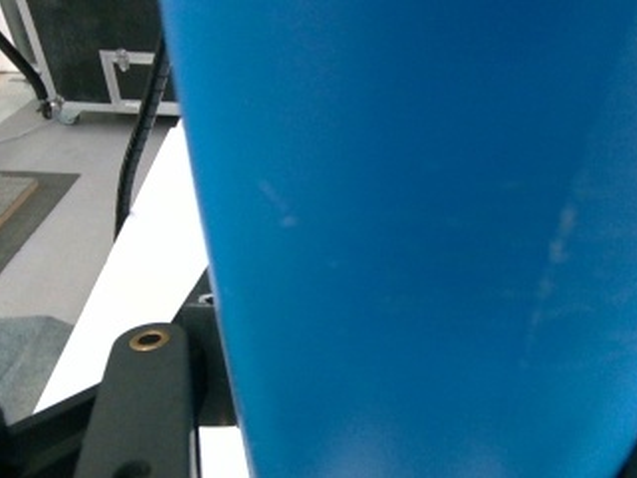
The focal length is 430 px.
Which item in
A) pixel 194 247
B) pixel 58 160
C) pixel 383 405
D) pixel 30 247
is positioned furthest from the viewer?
pixel 58 160

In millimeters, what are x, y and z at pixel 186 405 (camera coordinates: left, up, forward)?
(21, -26, 67)

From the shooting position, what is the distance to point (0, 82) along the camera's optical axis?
241.4cm

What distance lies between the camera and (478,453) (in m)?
0.061

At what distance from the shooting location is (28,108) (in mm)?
2199

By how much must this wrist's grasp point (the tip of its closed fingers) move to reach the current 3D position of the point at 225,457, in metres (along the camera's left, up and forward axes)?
(0.057, -0.104, 0.106)

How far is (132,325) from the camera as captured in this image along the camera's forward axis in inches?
11.04

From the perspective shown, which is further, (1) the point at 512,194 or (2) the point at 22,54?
(2) the point at 22,54

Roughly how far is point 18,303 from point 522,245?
1437mm

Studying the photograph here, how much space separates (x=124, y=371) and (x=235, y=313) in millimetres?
31

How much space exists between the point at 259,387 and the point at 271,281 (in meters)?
0.020

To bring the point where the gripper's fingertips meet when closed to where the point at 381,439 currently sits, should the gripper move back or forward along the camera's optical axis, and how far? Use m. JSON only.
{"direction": "back", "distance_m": 0.050}

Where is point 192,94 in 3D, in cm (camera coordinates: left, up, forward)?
(1.3, 1.5, 4.5)

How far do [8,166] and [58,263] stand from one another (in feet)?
2.367

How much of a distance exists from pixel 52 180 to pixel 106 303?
1666 millimetres

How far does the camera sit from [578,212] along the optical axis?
4.2cm

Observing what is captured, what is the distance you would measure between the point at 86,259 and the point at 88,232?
0.148 m

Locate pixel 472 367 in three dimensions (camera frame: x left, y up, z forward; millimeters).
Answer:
(-19, -16, 54)

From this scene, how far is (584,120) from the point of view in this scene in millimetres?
38

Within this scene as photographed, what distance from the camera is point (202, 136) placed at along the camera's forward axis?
0.046 metres

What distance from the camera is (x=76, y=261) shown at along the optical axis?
133.1 cm

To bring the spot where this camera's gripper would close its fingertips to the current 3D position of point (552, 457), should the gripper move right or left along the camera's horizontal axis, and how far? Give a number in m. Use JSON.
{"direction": "right", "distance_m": 0.023}

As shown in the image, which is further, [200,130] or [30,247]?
[30,247]

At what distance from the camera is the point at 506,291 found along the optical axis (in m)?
0.047

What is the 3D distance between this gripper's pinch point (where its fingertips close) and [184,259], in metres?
0.247

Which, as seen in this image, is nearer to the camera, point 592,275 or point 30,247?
point 592,275

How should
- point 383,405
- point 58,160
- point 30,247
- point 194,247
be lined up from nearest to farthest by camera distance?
point 383,405, point 194,247, point 30,247, point 58,160
